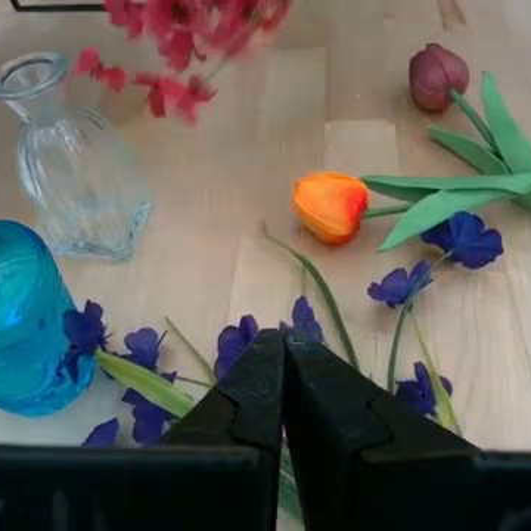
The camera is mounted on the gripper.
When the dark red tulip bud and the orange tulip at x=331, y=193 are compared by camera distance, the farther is the dark red tulip bud.
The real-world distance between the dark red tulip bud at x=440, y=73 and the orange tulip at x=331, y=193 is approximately 13.0 cm.
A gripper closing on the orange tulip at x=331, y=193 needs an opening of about 3.8 cm.
